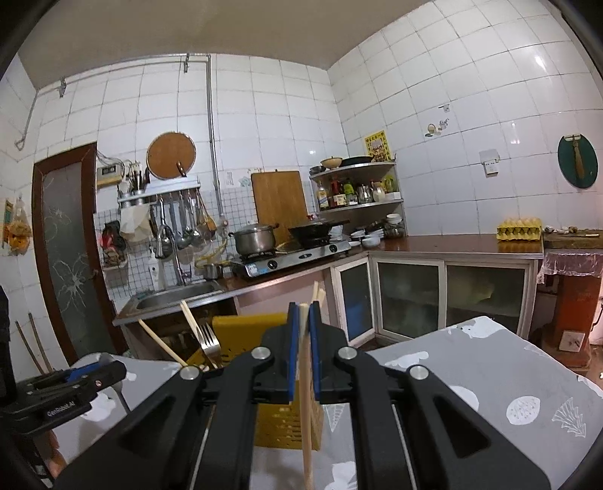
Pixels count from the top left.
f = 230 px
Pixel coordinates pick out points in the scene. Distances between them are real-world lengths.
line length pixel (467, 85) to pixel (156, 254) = 2.3 metres.
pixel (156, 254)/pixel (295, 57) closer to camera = Pixel (156, 254).
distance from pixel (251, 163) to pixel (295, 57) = 1.3 metres.
